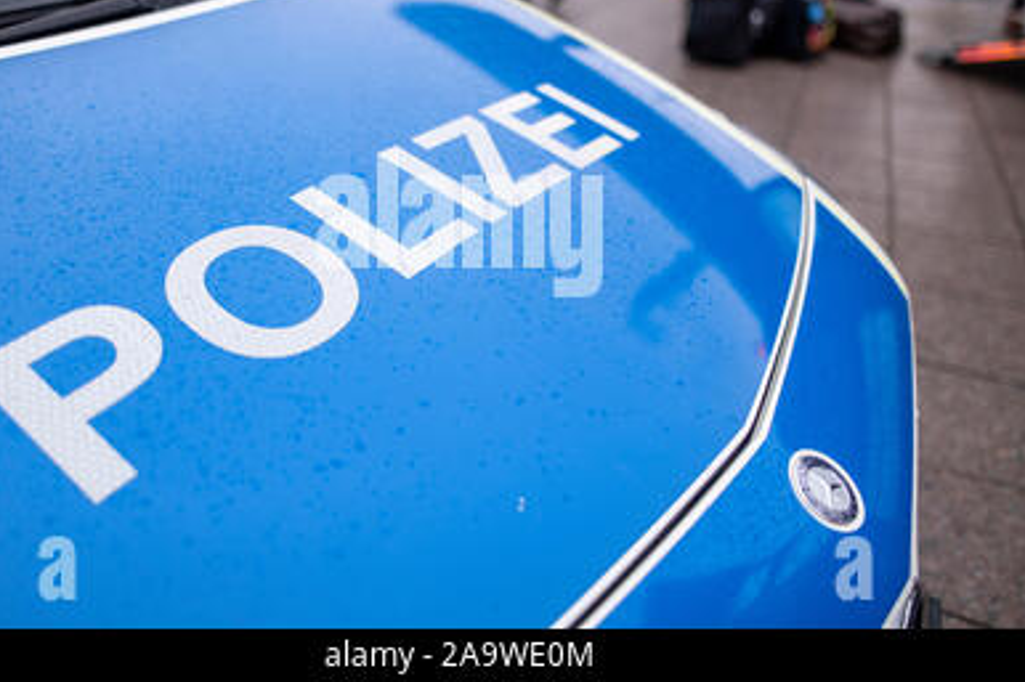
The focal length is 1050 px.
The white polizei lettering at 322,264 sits 106.2 cm from the camera.
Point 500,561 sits 90.2 cm from the camera.
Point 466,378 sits 99.9 cm from the camera.
